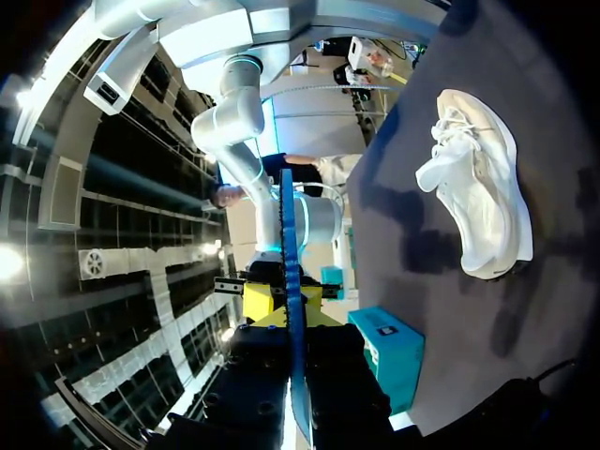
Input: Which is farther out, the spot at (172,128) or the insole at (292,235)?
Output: the spot at (172,128)
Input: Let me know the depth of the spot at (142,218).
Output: 3.0 metres
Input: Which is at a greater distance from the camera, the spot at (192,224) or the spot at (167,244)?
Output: the spot at (192,224)
